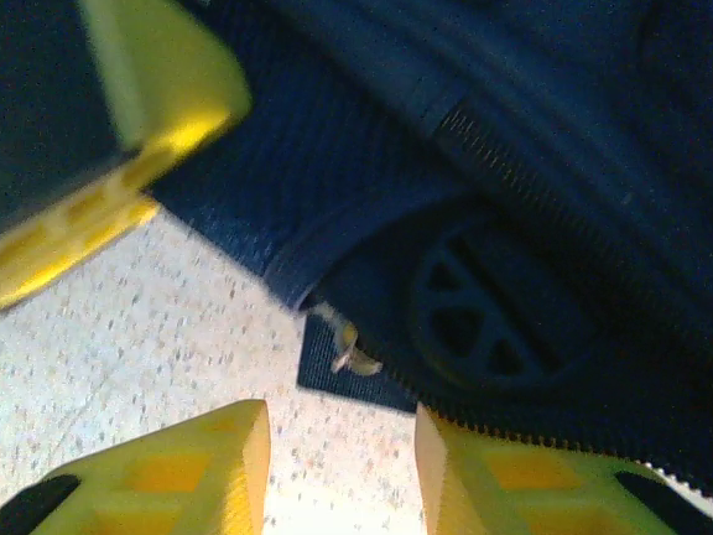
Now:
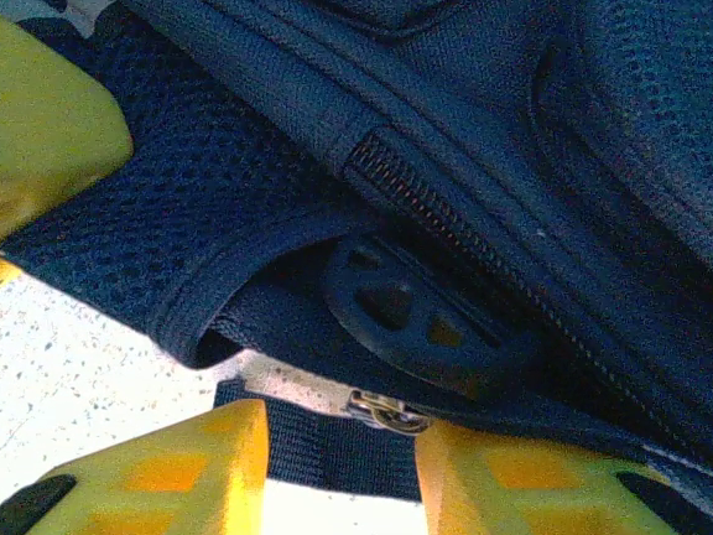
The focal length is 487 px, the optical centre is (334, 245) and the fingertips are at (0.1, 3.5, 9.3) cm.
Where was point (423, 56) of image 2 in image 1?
[519, 16]
